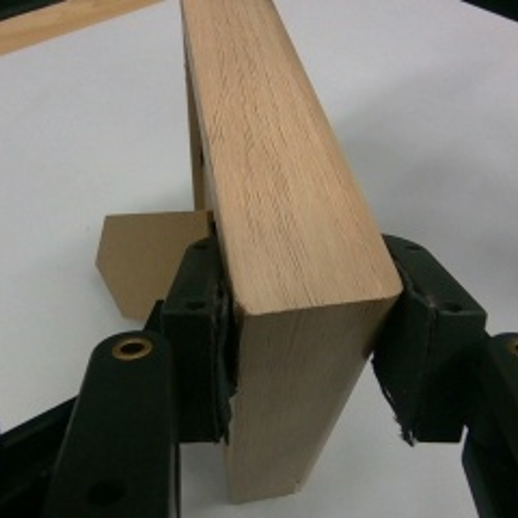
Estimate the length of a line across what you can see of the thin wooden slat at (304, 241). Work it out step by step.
True span ≈ 2.5 cm
Opposite edges: (223, 249), (378, 234)
Apparent span = √((378 − 223)² + (249 − 234)²) = 156 px
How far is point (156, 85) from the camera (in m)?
0.326
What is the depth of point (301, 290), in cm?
6.7
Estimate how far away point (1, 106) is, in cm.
29.9
